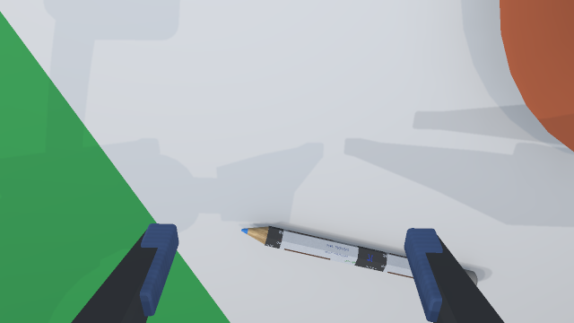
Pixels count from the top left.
**Question:** I need to line up with the spot at pixel (29, 166). How far sideways in mm?
**Answer:** 130 millimetres to the left

**Question:** Need the left-right offset of the pencil wrt the fingertips. Answer in mm.
**Answer:** 22 millimetres to the right

**Question:** How far should you strafe to line up with the spot at pixel (537, 30) in mm?
**Answer:** 85 millimetres to the right

